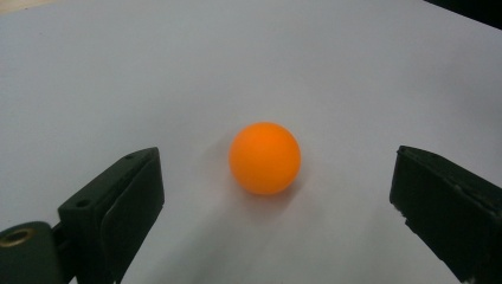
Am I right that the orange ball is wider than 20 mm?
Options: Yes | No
Yes
